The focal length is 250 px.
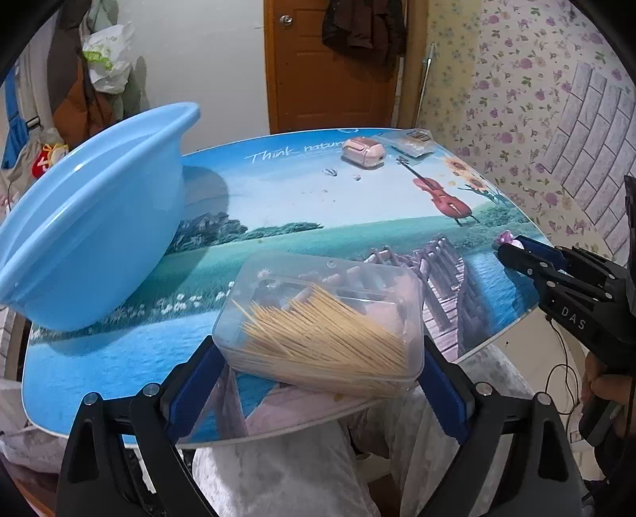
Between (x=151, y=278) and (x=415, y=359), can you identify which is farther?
(x=151, y=278)

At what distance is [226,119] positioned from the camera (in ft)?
4.144

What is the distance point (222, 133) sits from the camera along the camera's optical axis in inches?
52.28

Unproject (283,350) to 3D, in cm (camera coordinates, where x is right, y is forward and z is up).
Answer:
(-1.3, 9.2, -3.2)

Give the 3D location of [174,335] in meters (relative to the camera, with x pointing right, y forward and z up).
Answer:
(-0.087, 0.128, -0.041)

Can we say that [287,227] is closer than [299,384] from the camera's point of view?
No

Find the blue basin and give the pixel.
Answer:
(87, 238)

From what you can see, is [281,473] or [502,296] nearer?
[281,473]

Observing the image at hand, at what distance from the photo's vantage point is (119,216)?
0.295ft

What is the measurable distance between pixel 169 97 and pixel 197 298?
5.156 feet

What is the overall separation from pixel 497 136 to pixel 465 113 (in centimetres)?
25.7

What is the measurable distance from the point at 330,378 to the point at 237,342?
41 mm

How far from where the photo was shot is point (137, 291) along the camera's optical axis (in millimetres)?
146

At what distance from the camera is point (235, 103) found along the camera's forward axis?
1.196 m

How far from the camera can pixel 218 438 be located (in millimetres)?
92

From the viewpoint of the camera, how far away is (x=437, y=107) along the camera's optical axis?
3.805 feet

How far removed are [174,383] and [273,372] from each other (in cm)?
4.5

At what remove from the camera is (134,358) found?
0.376ft
